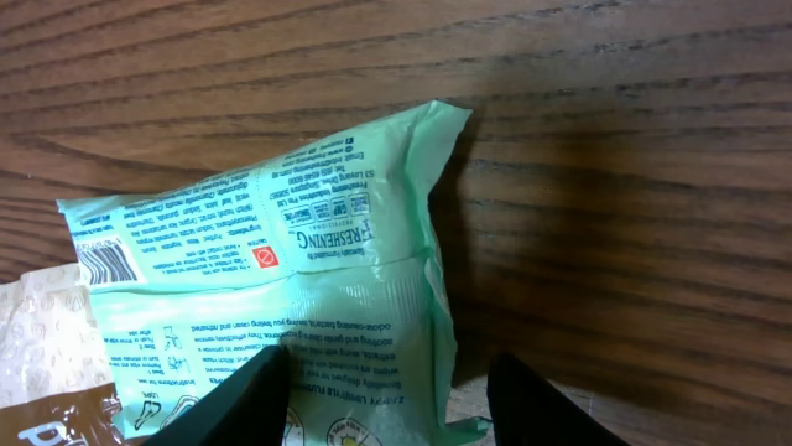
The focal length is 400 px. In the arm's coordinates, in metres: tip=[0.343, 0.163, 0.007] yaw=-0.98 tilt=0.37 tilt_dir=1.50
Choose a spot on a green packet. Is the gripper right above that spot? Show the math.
Green packet: at (279, 254)
Spot straight below the gripper: (391, 368)
Gap right in the picture: about -0.025 m
Gap up in the picture: about 0.027 m
Picture right, in the arm's axes = (cos(yaw), sin(yaw)) = (cos(-0.98), sin(-0.98)) = (0.557, -0.830)
Picture up, in the arm's axes = (-sin(yaw), cos(yaw)) = (0.830, 0.557)
Move = gap right * picture right + gap up * picture up = -0.025 * (0.557, -0.830) + 0.027 * (0.830, 0.557) = (0.008, 0.036) m
New position = tip + move = (0.343, 0.163) + (0.008, 0.036) = (0.351, 0.199) m
Length of the move = sqrt(0.008^2 + 0.036^2) = 0.037 m
Lined up (within 0.02 m)? 0.037 >= 0.02, so no
